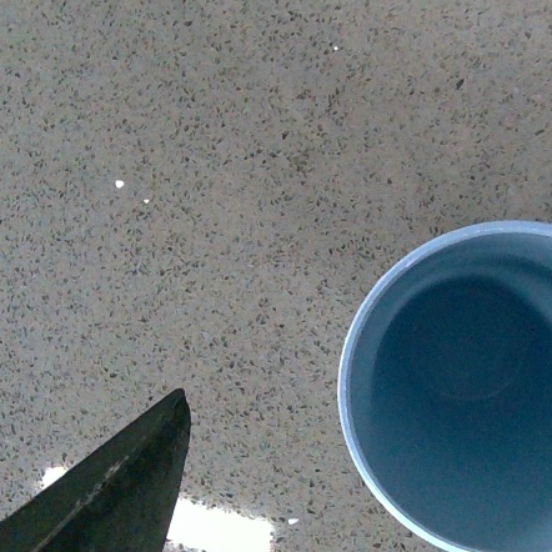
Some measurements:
Looking down the gripper's axis, the fingertips are behind the blue cup seen at (490, 345) by 95 mm.
Measured against the claw, the blue cup seen at (490, 345) lies right.
